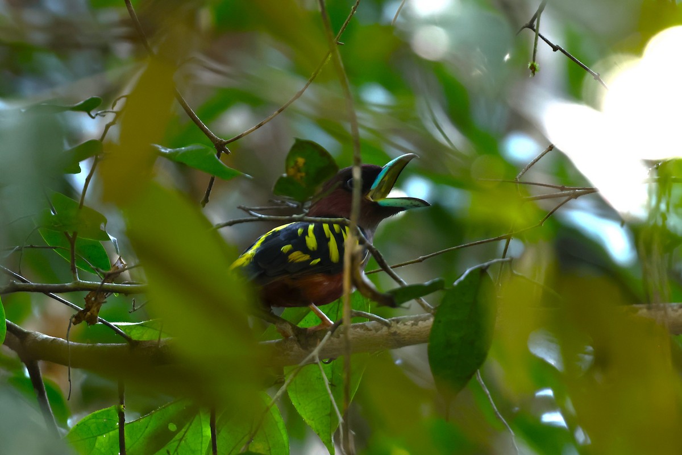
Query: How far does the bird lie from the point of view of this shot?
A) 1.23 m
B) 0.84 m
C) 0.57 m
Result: B)
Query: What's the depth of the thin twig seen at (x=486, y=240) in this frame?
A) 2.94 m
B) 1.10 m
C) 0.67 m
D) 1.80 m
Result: C)
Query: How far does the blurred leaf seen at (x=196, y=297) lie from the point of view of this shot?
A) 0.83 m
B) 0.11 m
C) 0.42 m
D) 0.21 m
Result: C)
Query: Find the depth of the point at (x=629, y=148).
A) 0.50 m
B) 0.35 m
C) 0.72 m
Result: A)
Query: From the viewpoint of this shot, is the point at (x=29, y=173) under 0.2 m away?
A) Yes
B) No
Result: B)
